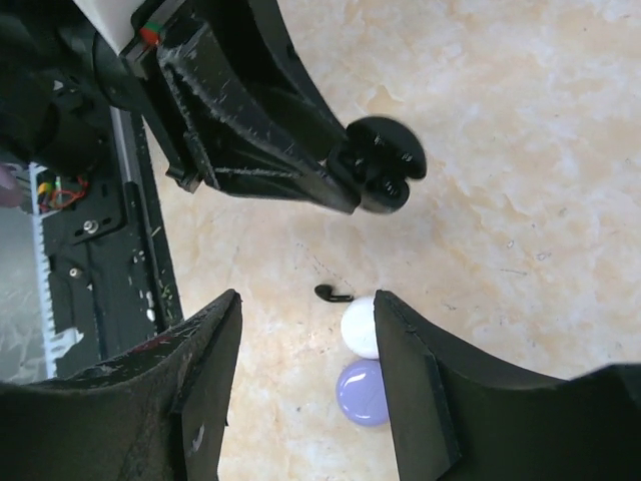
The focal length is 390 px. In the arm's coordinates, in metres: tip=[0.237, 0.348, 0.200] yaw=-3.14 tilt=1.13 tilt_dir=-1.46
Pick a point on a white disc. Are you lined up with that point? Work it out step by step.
White disc: at (357, 325)
Where the gripper would land if lowered straight down: (361, 320)
Gap right in the picture ~ -0.004 m
Gap up in the picture ~ -0.004 m
Picture right, in the arm's axes = (cos(yaw), sin(yaw)) = (cos(-3.14), sin(-3.14)) = (-1.000, -0.002)
Picture up, in the arm's axes = (-sin(yaw), cos(yaw)) = (0.002, -1.000)
Move = gap right * picture right + gap up * picture up = -0.004 * (-1.000, -0.002) + (-0.004) * (0.002, -1.000) = (0.004, 0.004) m
New position = tip + move = (0.237, 0.348) + (0.004, 0.004) = (0.241, 0.352) m
Length of the move = sqrt(0.004**2 + 0.004**2) = 0.006 m
Lined up (within 0.02 m)? 0.006 < 0.02, so yes
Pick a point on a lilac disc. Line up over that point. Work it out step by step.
Lilac disc: at (359, 386)
Where the gripper would land if lowered straight down: (361, 320)
Gap right in the picture ~ -0.003 m
Gap up in the picture ~ -0.050 m
Picture right, in the arm's axes = (cos(yaw), sin(yaw)) = (cos(-3.14), sin(-3.14)) = (-1.000, -0.002)
Picture up, in the arm's axes = (-sin(yaw), cos(yaw)) = (0.002, -1.000)
Move = gap right * picture right + gap up * picture up = -0.003 * (-1.000, -0.002) + (-0.050) * (0.002, -1.000) = (0.003, 0.050) m
New position = tip + move = (0.237, 0.348) + (0.003, 0.050) = (0.240, 0.398) m
Length of the move = sqrt(0.003**2 + 0.050**2) = 0.050 m
Lined up before moving (within 0.02 m)? 0.050 >= 0.02, so no
